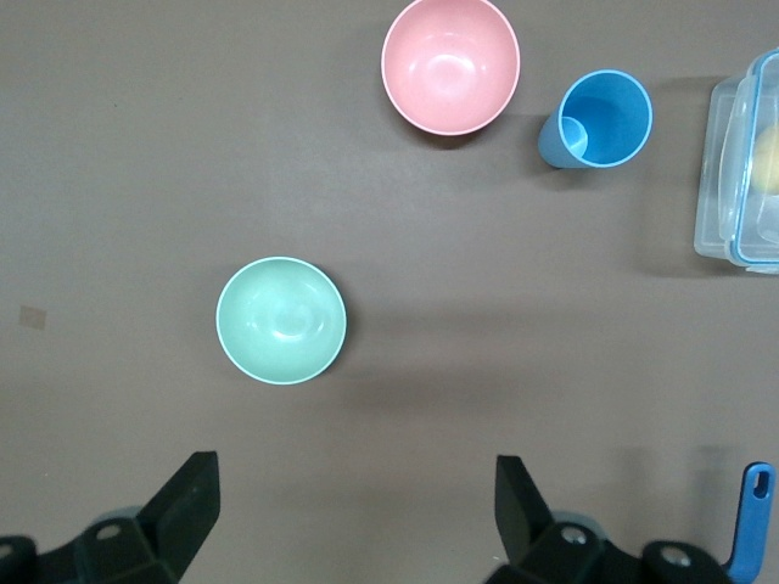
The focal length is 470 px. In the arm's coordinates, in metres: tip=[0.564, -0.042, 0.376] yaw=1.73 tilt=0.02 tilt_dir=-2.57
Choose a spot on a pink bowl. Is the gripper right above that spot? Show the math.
Pink bowl: pixel (450, 55)
Where the gripper would land: (382, 314)
Gap right in the picture ≈ 0.074 m
Gap up in the picture ≈ 0.274 m
Picture right, in the arm's axes = (cos(yaw), sin(yaw)) = (cos(1.73), sin(1.73)) = (-0.159, 0.987)
Picture up, in the arm's axes = (-sin(yaw), cos(yaw)) = (-0.987, -0.159)
Move = gap right × picture right + gap up × picture up = 0.074 × (-0.159, 0.987) + 0.274 × (-0.987, -0.159) = (-0.282, 0.029) m
Goal = tip + move = (0.564, -0.042) + (-0.282, 0.029) = (0.282, -0.013) m
Distance to move = √((-0.282)² + 0.029²) = 0.283 m
Lined up (within 0.02 m)? 0.283 ≥ 0.02, so no
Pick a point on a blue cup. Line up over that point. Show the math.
Blue cup: pixel (599, 127)
Where the gripper would land: (382, 314)
Gap right in the picture ≈ 0.225 m
Gap up in the picture ≈ 0.197 m
Picture right, in the arm's axes = (cos(yaw), sin(yaw)) = (cos(1.73), sin(1.73)) = (-0.159, 0.987)
Picture up, in the arm's axes = (-sin(yaw), cos(yaw)) = (-0.987, -0.159)
Move = gap right × picture right + gap up × picture up = 0.225 × (-0.159, 0.987) + 0.197 × (-0.987, -0.159) = (-0.230, 0.191) m
Goal = tip + move = (0.564, -0.042) + (-0.230, 0.191) = (0.334, 0.149) m
Distance to move = √((-0.230)² + 0.191²) = 0.299 m
Lined up before the move (within 0.02 m)? 0.299 ≥ 0.02, so no
